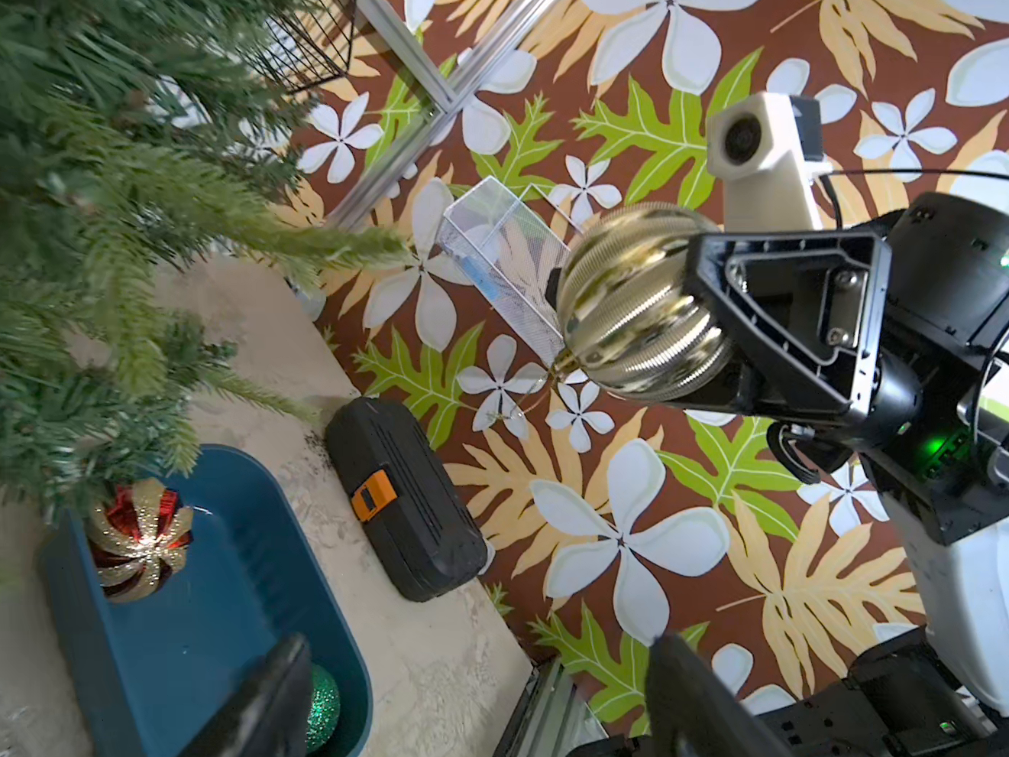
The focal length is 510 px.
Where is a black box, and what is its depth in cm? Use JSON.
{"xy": [421, 527], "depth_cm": 58.6}
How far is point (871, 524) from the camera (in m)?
0.623
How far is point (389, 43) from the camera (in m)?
0.658
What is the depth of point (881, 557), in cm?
62.0
